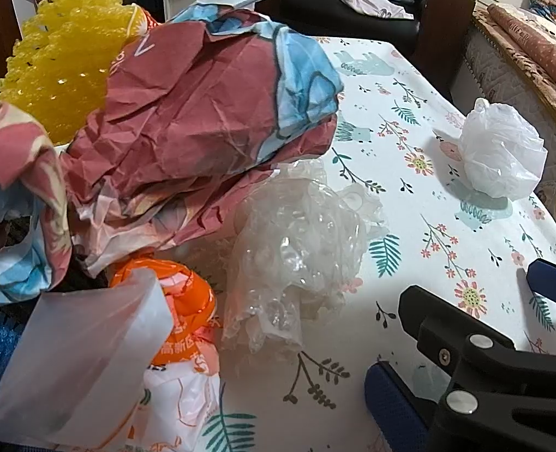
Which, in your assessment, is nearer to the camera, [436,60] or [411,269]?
[411,269]

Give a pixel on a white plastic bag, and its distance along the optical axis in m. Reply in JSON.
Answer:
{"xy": [502, 158], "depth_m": 0.165}

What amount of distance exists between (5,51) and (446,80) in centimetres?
161.6

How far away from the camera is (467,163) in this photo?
0.18 m

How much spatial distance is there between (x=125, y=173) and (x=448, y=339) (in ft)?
0.33

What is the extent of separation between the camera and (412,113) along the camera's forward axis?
0.784ft

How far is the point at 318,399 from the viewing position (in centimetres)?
10.6

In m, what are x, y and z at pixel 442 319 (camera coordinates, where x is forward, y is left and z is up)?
(0.099, -0.056, -0.029)

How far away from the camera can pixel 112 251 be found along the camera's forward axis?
7.4 cm

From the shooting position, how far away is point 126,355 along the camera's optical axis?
0.178 ft

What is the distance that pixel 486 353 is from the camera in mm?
68

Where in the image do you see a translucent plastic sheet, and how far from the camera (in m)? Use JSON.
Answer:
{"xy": [90, 357], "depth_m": 0.051}

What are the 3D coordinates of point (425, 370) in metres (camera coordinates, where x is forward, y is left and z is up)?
(0.118, -0.062, -0.055)

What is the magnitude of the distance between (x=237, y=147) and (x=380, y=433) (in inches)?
4.13

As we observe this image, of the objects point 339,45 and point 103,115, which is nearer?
point 103,115

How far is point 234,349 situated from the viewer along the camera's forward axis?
11.4 centimetres

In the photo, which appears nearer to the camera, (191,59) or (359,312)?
(191,59)

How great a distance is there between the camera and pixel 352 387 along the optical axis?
11.1 centimetres

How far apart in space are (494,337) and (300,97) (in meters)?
0.08
